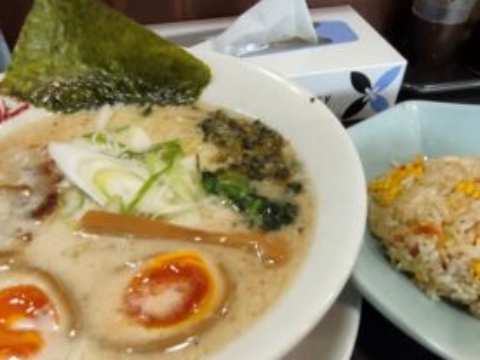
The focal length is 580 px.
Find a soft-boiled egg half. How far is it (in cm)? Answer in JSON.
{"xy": [171, 300], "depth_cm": 23.2}
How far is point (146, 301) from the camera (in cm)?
23.3
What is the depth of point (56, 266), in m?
0.25
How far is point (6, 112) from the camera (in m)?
0.31
